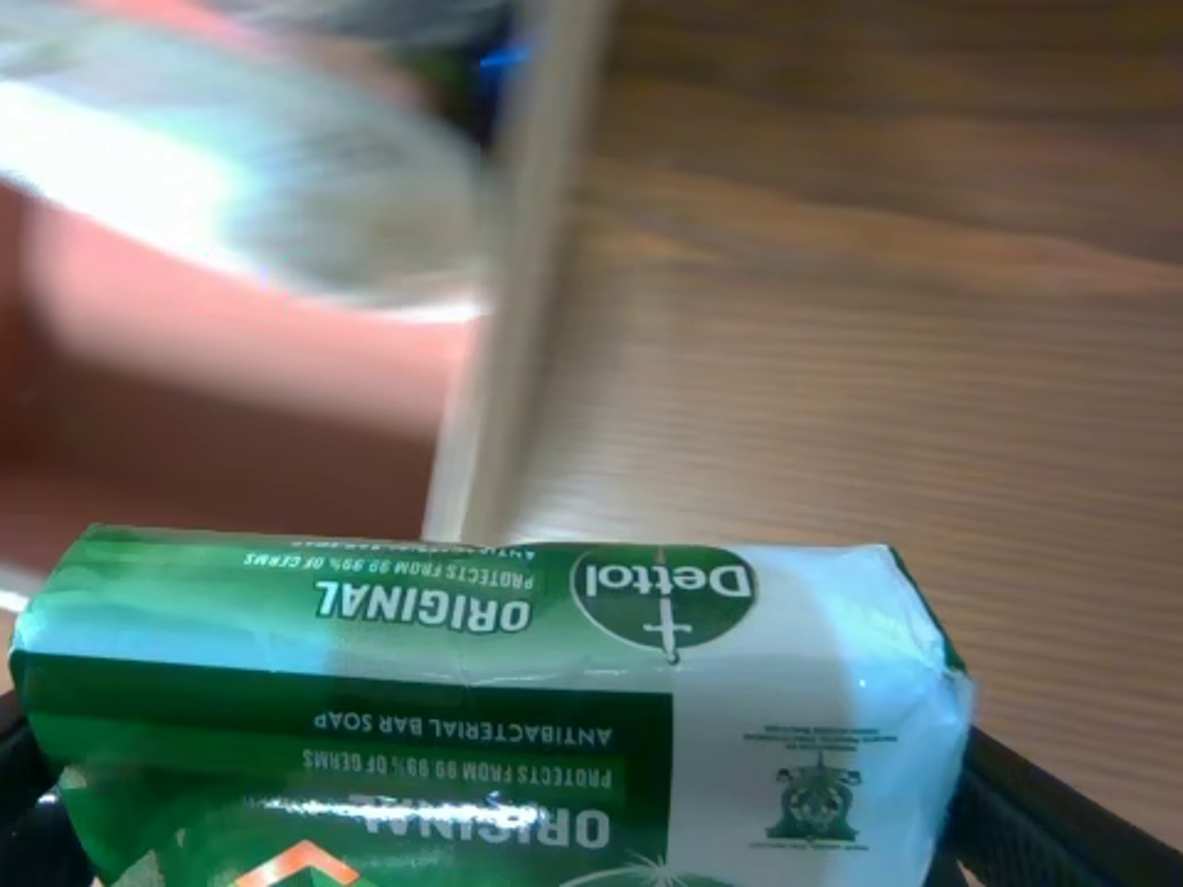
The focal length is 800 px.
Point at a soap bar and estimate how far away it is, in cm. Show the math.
Position in the image: (336, 713)
Endpoints: (22, 703), (968, 728)
Span in the image = √((968 − 22)² + (728 − 703)²) = 946 px
Physical span ≈ 8.2 cm
Depth = focal length × physical span ÷ span in the image = 800 × 8.2 ÷ 946 = 6.9 cm
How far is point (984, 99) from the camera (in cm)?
21.6
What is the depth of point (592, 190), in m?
0.24
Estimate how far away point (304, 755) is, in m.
0.07
